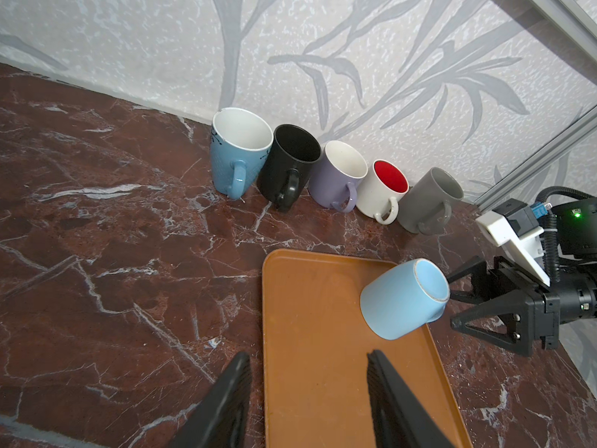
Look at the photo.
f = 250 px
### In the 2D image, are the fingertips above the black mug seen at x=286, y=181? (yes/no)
No.

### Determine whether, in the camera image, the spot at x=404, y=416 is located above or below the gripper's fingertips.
The spot at x=404, y=416 appears below the gripper's fingertips in the camera image.

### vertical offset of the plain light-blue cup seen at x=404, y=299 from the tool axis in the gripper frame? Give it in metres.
Go 0.145 metres down.

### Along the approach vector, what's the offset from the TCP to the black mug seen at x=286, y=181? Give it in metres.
Around 0.297 metres forward.

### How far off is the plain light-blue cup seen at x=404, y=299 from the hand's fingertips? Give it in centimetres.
It measures 27.0 centimetres.

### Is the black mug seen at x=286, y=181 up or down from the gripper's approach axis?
It's down.

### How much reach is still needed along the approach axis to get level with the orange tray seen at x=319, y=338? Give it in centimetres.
About 16.9 centimetres along the axis.

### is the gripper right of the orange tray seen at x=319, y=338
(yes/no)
no

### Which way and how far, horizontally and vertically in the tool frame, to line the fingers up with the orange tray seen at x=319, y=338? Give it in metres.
Shift 0.016 metres right and 0.188 metres down.

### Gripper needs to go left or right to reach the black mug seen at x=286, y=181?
Left, no doubt.

